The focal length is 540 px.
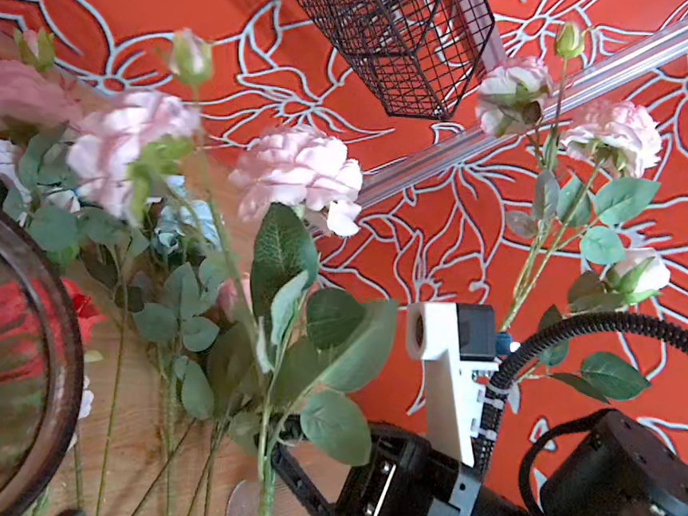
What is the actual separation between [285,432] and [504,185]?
68.2cm

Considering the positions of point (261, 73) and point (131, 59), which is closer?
point (131, 59)

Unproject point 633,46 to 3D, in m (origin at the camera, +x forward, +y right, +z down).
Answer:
(0.789, 0.438, -0.300)

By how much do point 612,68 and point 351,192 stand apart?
68.9 cm

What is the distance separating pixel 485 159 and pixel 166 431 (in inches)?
25.37

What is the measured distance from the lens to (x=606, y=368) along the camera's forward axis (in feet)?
1.654

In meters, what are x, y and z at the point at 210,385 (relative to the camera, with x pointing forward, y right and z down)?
(0.531, -0.129, 0.114)

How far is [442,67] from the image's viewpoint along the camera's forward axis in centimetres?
72.7

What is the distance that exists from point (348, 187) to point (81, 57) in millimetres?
404

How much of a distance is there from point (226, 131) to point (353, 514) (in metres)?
0.552

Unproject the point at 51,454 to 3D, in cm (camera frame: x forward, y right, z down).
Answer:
(16.1, -8.6, 5.3)

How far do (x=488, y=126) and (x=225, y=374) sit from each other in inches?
13.27

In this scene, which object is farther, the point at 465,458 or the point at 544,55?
the point at 544,55

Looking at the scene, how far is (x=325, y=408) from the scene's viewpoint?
0.283 m

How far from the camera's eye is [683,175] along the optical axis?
0.758 m

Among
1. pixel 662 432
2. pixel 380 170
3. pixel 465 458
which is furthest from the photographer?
pixel 380 170

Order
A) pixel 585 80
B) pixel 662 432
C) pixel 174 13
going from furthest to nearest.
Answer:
pixel 585 80, pixel 662 432, pixel 174 13

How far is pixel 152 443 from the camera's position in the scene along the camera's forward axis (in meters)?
0.474

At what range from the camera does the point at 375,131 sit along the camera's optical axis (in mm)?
826

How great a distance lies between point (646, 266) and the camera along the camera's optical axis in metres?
0.512

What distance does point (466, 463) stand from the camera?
0.297 m

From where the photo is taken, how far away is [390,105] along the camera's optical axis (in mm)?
533

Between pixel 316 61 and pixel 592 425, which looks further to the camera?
pixel 316 61
